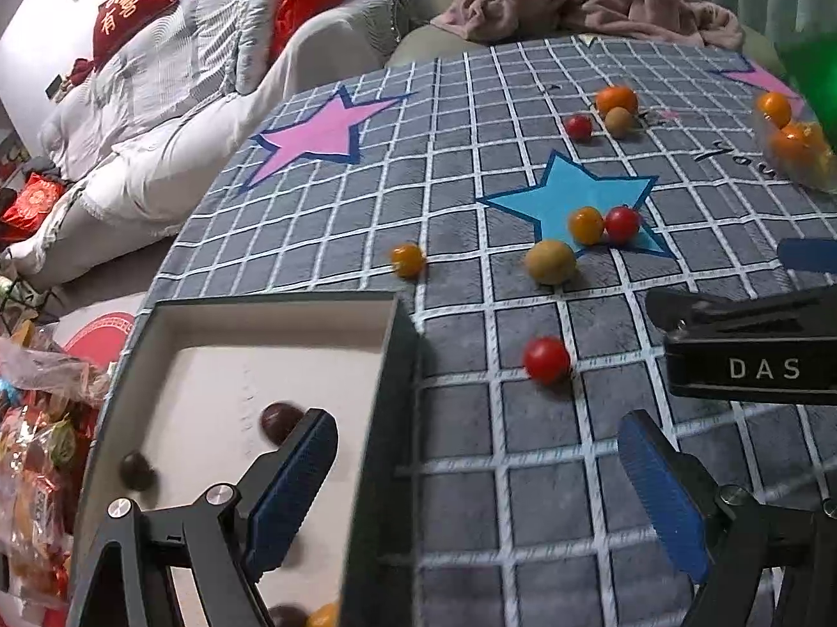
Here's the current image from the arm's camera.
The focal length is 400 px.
Q1. What gripper opening do I need for the red cherry tomato seen at column 545, row 357?
A1. Approximately 2.0 centimeters.

Q2. The orange fruit seen at column 612, row 97 or the red cherry tomato seen at column 545, row 357, farther from camera?
A2. The orange fruit.

